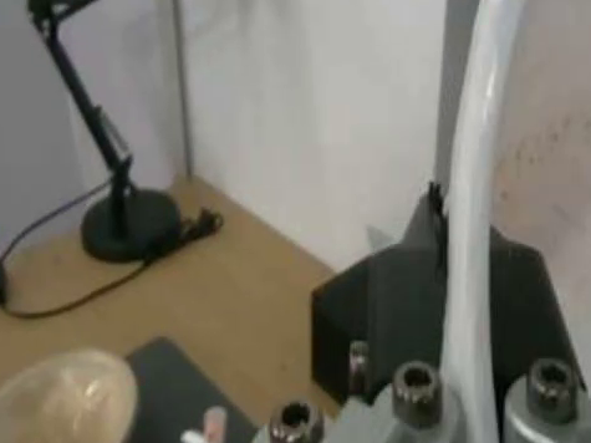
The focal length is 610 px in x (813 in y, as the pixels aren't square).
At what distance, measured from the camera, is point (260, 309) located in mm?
846

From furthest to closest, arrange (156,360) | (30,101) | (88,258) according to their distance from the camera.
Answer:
1. (30,101)
2. (88,258)
3. (156,360)

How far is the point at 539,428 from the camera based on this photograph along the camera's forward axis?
0.085 m

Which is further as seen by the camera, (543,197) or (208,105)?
(208,105)

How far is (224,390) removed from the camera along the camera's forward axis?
0.734 metres

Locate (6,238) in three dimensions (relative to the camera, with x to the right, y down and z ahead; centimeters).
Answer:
(-58.9, 2.7, 135.5)

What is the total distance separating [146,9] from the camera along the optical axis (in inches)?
41.77

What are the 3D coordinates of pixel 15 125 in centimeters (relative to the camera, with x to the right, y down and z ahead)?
(-55.3, -14.5, 131.2)

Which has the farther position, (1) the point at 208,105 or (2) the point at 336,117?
(1) the point at 208,105

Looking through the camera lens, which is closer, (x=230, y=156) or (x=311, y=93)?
(x=311, y=93)

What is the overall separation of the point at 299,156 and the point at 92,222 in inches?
12.95

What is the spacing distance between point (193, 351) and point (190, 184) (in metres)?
0.374

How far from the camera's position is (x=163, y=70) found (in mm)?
1072

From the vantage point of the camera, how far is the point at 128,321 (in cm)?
83.5

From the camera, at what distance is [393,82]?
72.4 cm

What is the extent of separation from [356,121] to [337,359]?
0.243 m

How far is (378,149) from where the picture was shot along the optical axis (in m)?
0.770

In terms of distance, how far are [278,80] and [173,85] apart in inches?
10.45

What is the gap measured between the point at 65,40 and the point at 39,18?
37.9cm

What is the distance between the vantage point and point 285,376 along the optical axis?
0.745 meters

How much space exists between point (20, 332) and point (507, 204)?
77.3cm

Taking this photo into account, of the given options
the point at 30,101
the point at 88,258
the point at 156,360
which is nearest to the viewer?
the point at 156,360

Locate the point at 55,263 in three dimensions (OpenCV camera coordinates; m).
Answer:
(-0.343, 0.046, 0.941)
